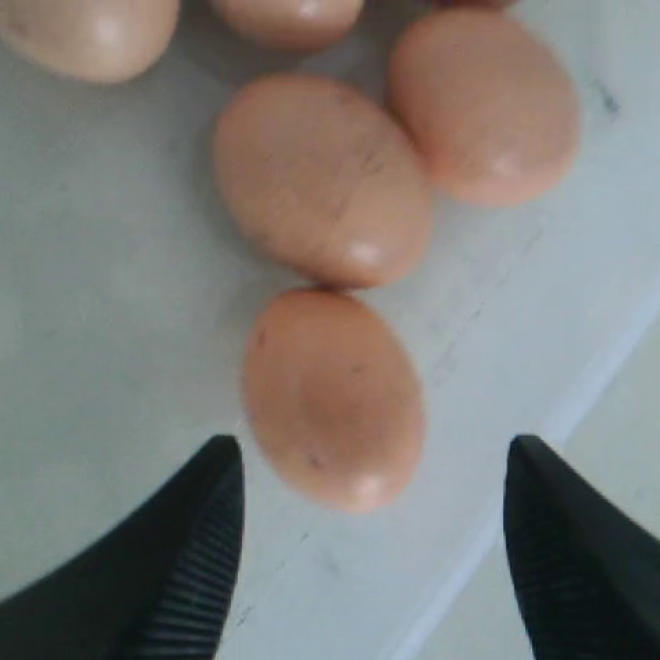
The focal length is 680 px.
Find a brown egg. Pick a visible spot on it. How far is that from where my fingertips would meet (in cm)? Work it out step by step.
Where the fingertips would meet: at (382, 482), depth ≈ 12.0 cm
Brown egg: at (322, 179), depth ≈ 15.2 cm
Forward = object depth - fingertip depth = 15.2 - 12.0 = 3.2 cm
Right of the fingertips ≈ -1.4 cm
Down from the fingertips ≈ -5.9 cm
Distance = √(forward² + right² + down²) = √(3.2² + (-1.4)² + (-5.9)²) = 6.9 cm
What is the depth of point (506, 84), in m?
0.164
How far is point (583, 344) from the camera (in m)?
0.235
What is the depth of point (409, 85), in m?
0.155
